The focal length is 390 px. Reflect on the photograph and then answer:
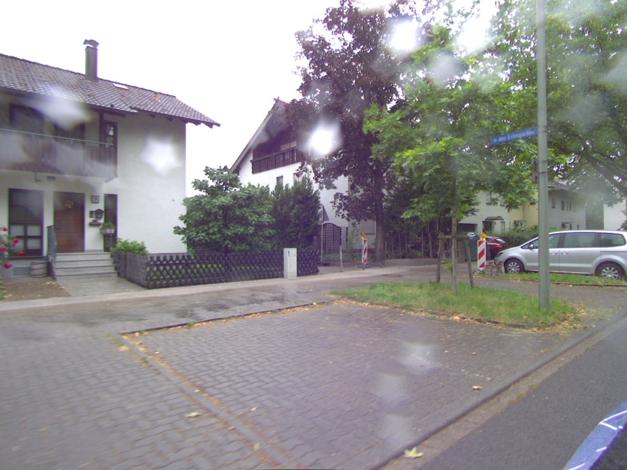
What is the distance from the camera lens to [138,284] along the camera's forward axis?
1091cm

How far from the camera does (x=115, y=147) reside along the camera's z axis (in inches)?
571

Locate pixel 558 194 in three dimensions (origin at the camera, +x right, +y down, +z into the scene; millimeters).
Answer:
(28049, -4429, 45521)

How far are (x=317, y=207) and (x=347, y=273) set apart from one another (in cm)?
802

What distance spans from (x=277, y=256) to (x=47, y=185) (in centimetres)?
822

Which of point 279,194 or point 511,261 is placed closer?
point 511,261

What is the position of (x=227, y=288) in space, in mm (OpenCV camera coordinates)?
(-2299, 1374, 10320)

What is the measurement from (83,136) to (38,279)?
16.9 feet

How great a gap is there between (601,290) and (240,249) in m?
10.3

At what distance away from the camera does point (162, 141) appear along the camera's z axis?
1565cm

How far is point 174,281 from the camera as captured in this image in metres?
10.8

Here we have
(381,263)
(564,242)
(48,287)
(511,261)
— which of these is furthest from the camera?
(381,263)

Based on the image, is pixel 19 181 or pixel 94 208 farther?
pixel 94 208

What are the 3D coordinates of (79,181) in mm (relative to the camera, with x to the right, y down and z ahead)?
(-8374, -1849, 13623)

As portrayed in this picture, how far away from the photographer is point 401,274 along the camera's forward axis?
47.2 ft

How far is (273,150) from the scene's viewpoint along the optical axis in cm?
3070

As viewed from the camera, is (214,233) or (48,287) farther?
(214,233)

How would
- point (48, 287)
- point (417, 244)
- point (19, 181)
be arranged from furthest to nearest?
point (417, 244), point (19, 181), point (48, 287)

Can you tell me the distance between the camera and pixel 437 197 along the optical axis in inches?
353

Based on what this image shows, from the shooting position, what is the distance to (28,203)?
502 inches

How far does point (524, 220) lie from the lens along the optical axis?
4235 cm

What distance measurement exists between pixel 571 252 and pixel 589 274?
1261 millimetres

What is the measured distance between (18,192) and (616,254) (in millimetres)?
19534
